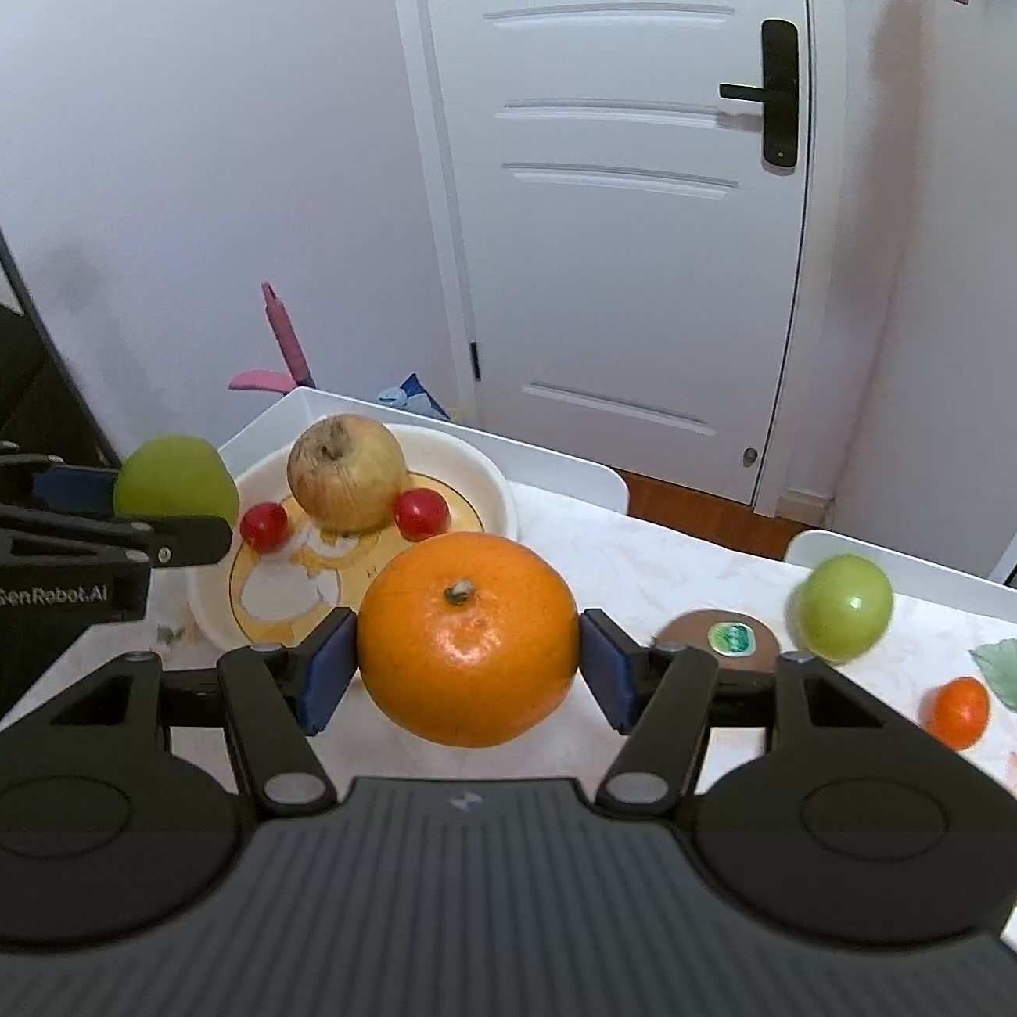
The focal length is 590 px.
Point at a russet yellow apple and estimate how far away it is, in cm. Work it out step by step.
Location: (347, 474)
Opposite edges: (309, 428), (392, 522)
Size in pixels = √((392 - 309)² + (522 - 428)²) = 125 px
Real size ≈ 7.8 cm
Depth = focal length · real size / size in pixels = 590 · 7.8 / 125 = 36.8 cm
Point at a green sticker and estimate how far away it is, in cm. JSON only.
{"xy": [723, 636], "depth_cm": 24.7}
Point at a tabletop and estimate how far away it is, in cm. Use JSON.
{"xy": [652, 548], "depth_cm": 33.5}
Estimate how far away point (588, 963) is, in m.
0.034
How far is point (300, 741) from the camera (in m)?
0.068
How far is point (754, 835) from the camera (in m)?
0.045
